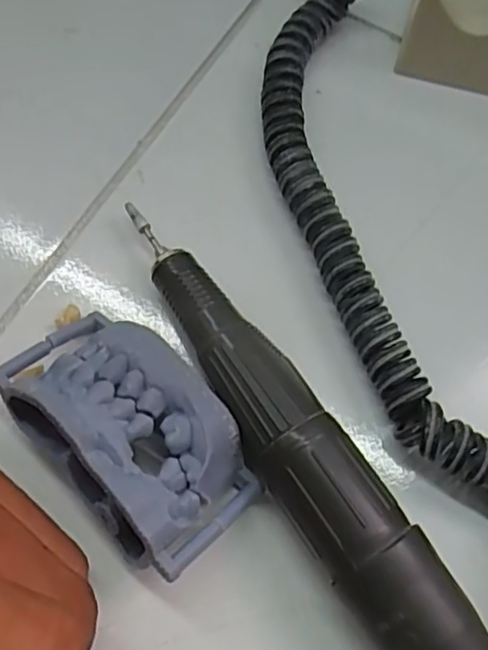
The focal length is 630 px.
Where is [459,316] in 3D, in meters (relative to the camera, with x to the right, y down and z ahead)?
(0.097, -0.004, 0.289)

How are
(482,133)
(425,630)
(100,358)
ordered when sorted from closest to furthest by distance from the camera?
(425,630), (100,358), (482,133)

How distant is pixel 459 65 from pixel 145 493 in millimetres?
198

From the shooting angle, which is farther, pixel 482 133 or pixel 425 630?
pixel 482 133

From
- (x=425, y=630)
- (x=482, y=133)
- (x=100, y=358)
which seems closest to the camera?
(x=425, y=630)

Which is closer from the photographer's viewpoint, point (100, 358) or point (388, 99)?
point (100, 358)

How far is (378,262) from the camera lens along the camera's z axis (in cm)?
27.7

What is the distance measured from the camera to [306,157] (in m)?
0.223

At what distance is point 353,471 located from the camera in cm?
17.8

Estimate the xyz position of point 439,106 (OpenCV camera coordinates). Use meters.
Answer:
(0.077, -0.087, 0.253)

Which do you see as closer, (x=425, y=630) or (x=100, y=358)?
(x=425, y=630)

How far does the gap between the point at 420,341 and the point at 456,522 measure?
11.2 centimetres

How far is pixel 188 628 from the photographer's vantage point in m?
0.188

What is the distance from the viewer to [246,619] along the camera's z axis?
0.188 meters

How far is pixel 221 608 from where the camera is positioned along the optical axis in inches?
7.44

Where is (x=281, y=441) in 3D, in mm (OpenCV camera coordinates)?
(10, 33, 181)

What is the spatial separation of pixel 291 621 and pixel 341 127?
0.589 ft

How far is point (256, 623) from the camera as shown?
18.8 cm

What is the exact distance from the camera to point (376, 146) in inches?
10.02

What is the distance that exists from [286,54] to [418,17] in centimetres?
5.1

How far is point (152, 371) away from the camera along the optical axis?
188 millimetres

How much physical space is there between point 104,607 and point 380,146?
19.4cm

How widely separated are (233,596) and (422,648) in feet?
0.180
